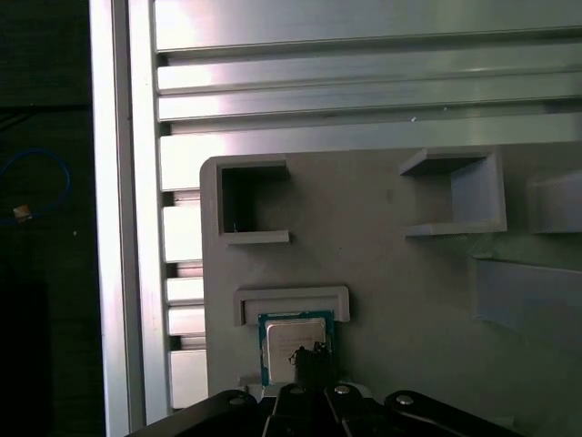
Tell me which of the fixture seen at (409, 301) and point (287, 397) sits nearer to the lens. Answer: point (287, 397)
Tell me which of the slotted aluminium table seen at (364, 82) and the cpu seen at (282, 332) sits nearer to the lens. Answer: cpu
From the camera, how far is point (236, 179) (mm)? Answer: 183
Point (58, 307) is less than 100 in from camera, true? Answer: Yes.
